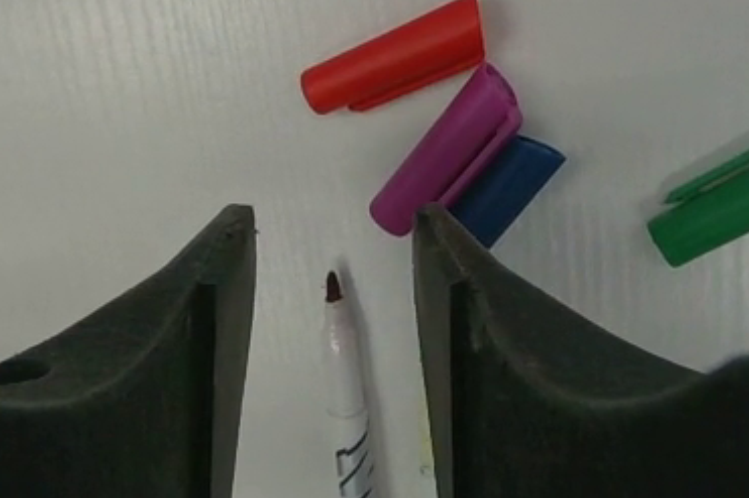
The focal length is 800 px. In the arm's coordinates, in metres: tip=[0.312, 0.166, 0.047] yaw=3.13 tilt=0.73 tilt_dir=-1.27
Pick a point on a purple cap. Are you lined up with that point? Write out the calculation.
Purple cap: at (479, 121)
Where the gripper would land if lowered vertically: (373, 177)
Error right in the picture ≈ 0.024 m
Error up in the picture ≈ 0.016 m
Picture right, in the arm's axes = (cos(yaw), sin(yaw)) = (cos(3.13), sin(3.13)) = (-1.000, 0.012)
Picture up, in the arm's axes = (-sin(yaw), cos(yaw)) = (-0.012, -1.000)
Move = error right * picture right + error up * picture up = 0.024 * (-1.000, 0.012) + 0.016 * (-0.012, -1.000) = (-0.024, -0.016) m
Target = tip + move = (0.312, 0.166) + (-0.024, -0.016) = (0.288, 0.150) m
Length of the move = sqrt((-0.024)^2 + (-0.016)^2) = 0.029 m
Lined up (within 0.02 m)? 0.029 >= 0.02, so no
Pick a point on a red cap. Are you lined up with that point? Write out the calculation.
Red cap: at (431, 47)
Where the gripper would land if lowered vertically: (373, 177)
Error right in the picture ≈ 0.014 m
Error up in the picture ≈ 0.031 m
Picture right, in the arm's axes = (cos(yaw), sin(yaw)) = (cos(3.13), sin(3.13)) = (-1.000, 0.012)
Picture up, in the arm's axes = (-sin(yaw), cos(yaw)) = (-0.012, -1.000)
Move = error right * picture right + error up * picture up = 0.014 * (-1.000, 0.012) + 0.031 * (-0.012, -1.000) = (-0.014, -0.031) m
Target = tip + move = (0.312, 0.166) + (-0.014, -0.031) = (0.298, 0.135) m
Length of the move = sqrt((-0.014)^2 + (-0.031)^2) = 0.034 m
Lined up (within 0.02 m)? 0.034 >= 0.02, so no
